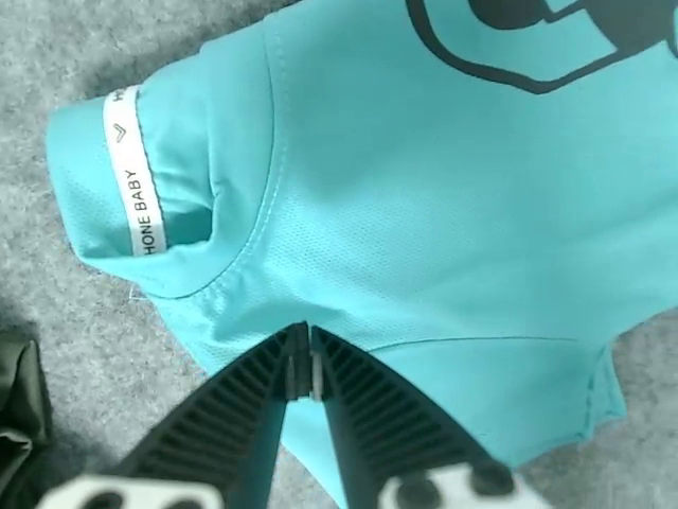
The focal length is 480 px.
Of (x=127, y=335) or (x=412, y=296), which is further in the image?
(x=127, y=335)

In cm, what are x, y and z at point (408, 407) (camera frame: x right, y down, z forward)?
(1.4, 3.1, 9.6)

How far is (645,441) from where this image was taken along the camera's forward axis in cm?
20.7

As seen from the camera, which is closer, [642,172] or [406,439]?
[406,439]

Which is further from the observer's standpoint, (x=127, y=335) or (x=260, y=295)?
(x=127, y=335)

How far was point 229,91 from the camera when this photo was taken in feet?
0.47

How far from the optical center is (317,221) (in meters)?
0.15

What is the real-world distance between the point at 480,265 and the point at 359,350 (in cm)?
6.7

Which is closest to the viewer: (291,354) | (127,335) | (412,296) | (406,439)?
(406,439)

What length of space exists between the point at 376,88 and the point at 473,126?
0.03 meters

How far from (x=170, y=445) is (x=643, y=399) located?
19.6cm

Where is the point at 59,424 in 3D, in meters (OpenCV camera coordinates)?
(-0.119, 0.073, 0.206)

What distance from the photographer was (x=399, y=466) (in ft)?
0.27

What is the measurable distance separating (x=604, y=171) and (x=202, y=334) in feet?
0.47

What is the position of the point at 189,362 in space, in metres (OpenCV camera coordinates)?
(-0.060, 0.043, 0.195)

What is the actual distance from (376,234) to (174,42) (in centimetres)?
9.1

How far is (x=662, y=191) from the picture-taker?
0.523 feet

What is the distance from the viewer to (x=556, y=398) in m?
0.19

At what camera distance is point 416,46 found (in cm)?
14.2

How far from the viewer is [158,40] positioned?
0.16m

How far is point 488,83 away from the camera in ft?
0.48

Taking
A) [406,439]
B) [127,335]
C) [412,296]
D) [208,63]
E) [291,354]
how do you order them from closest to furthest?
[406,439], [291,354], [208,63], [412,296], [127,335]

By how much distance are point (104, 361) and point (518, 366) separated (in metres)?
0.16
